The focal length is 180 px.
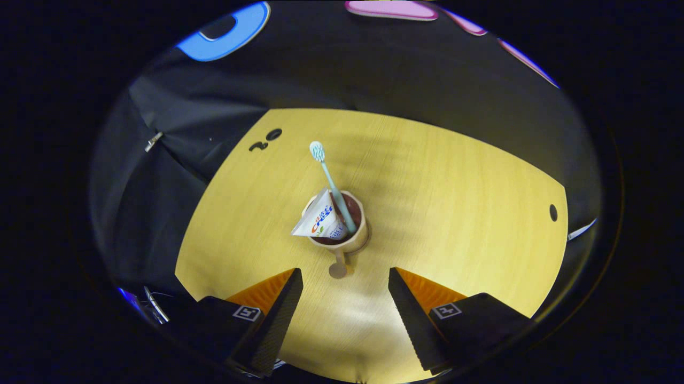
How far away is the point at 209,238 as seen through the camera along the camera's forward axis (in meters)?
0.344

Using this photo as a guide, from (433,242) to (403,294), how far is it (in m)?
0.188

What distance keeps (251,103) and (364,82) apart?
1.414 ft

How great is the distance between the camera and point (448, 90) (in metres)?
0.214

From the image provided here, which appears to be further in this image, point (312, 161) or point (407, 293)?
point (312, 161)

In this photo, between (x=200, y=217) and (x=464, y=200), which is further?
(x=200, y=217)

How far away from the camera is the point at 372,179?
12.91 inches

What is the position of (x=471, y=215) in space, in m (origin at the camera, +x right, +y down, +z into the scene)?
(0.240, 0.040, 0.252)

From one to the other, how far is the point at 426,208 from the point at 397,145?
0.174 metres

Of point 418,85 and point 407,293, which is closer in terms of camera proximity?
point 407,293

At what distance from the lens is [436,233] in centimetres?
25.5

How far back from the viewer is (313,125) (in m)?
0.444

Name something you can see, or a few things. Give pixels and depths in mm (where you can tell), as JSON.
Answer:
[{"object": "cup", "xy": [342, 229]}, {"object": "toothbrush", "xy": [330, 182]}, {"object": "toothpaste", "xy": [319, 219]}, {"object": "wooden desktop", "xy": [455, 213], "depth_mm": 263}]

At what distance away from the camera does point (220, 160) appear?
26.33 inches

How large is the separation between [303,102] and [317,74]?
16.6cm

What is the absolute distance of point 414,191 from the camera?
0.299 metres

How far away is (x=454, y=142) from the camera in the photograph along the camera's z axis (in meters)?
0.330

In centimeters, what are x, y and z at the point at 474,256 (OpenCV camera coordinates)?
(23.2, 12.0, 21.6)
